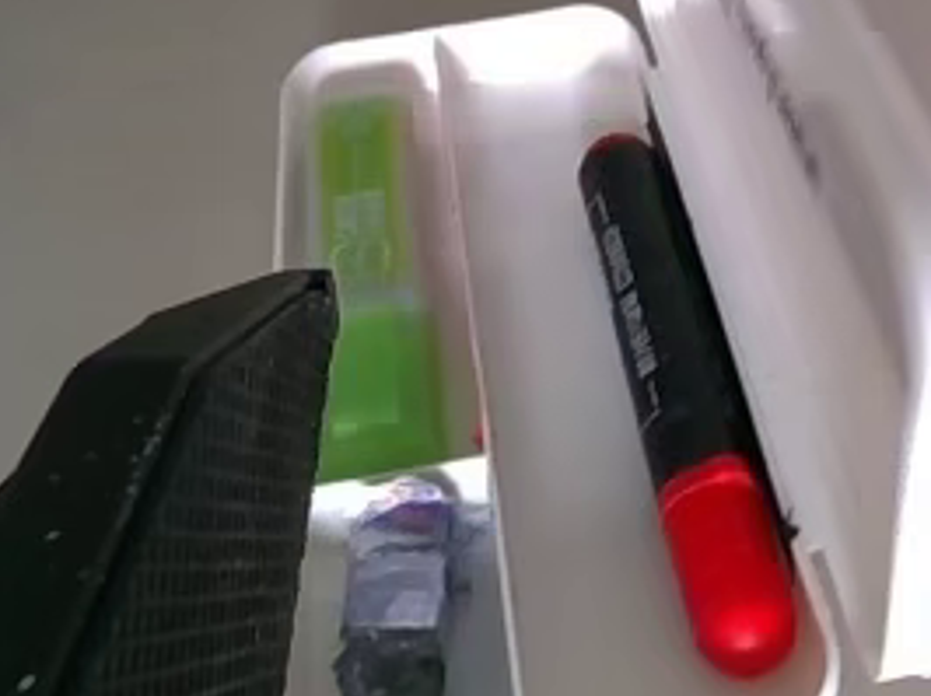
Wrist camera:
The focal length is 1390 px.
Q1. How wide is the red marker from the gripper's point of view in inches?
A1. 0.7 inches

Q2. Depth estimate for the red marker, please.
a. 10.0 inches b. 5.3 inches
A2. a

